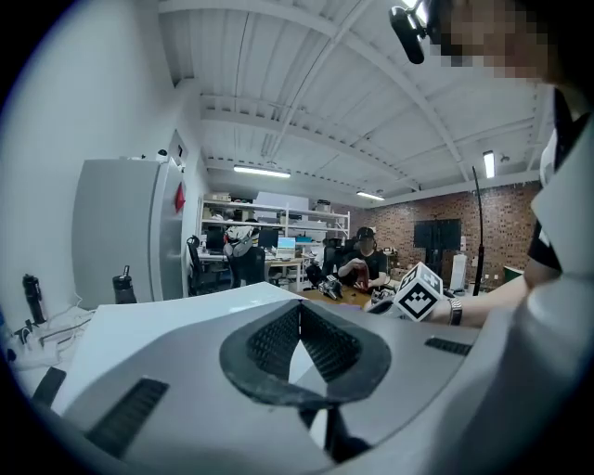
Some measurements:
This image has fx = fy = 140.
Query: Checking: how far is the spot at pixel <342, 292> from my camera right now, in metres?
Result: 0.990 metres
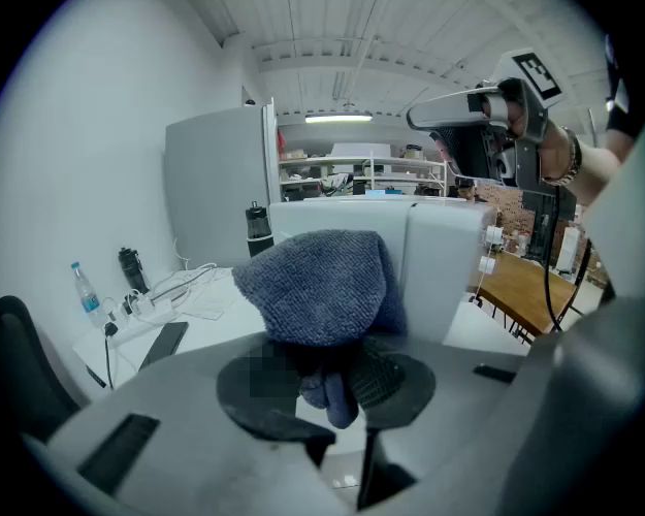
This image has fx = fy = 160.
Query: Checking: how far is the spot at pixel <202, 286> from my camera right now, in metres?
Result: 0.507 metres
